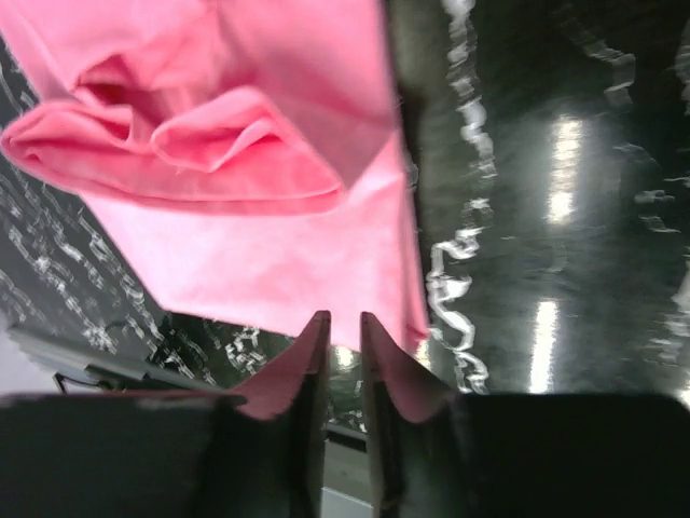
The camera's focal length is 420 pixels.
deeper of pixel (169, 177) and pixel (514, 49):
Pixel (169, 177)
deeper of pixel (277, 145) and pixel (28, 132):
Pixel (28, 132)
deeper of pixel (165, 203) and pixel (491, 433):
Pixel (165, 203)
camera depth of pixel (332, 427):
43.3 cm
